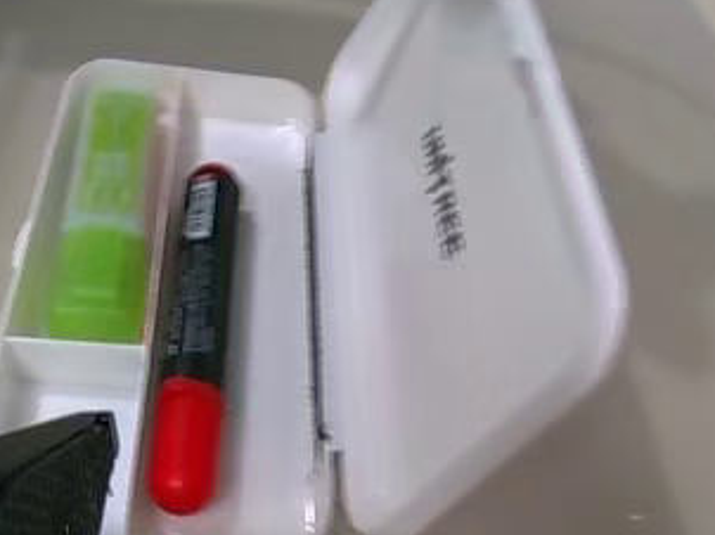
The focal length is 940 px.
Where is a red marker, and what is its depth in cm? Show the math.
Position in the image: (190, 405)
Edge pixels: (166, 335), (225, 342)
Apparent span = √((225 − 166)² + (342 − 335)²) = 59 px
Actual span ≈ 1.6 cm
Distance from the camera = focal length × actual span / apparent span = 940 × 1.6 / 59 = 25.5 cm
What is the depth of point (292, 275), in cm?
29.1
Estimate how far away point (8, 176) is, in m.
0.30
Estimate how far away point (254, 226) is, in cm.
30.0
